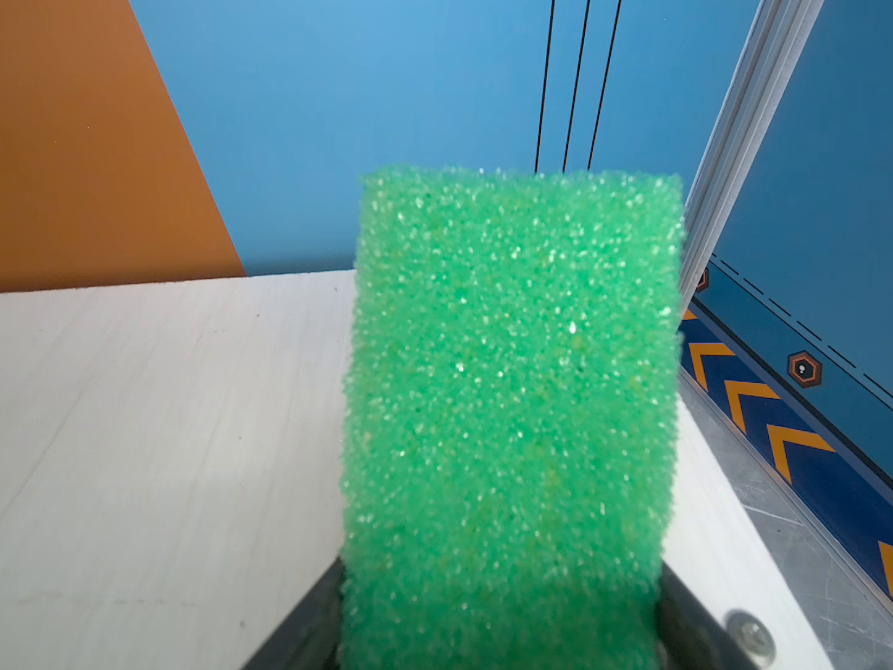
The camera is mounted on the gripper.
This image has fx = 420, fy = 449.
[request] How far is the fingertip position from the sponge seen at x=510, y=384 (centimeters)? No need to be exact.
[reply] Roughly 5 cm.
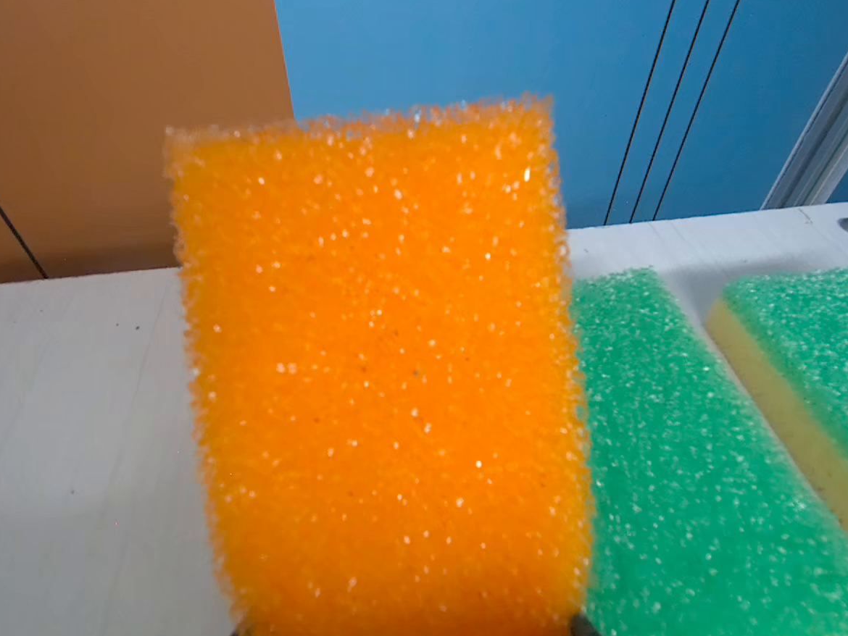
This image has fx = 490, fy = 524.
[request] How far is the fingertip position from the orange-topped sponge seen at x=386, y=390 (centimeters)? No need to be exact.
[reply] Roughly 5 cm.
